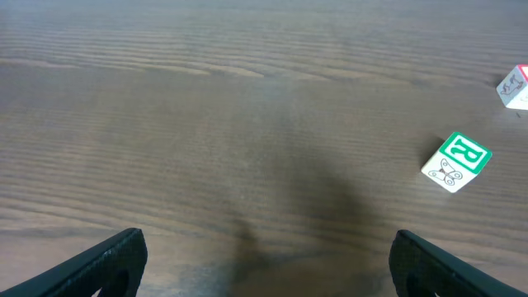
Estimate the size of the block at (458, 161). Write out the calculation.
Real span ≈ 4.1 cm
Edges: (439, 183), (475, 142)
Apparent span = √((475 - 439)² + (183 - 142)²) = 55 px
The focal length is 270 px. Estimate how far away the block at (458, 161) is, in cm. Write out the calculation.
Depth = focal length × real span / apparent span = 270 × 4.1 / 55 = 20.1 cm
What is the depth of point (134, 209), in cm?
21.2
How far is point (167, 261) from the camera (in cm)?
18.9
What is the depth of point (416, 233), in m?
0.20
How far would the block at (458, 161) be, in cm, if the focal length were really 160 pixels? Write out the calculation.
Depth = focal length × real span / apparent span = 160 × 4.1 / 55 = 11.9 cm
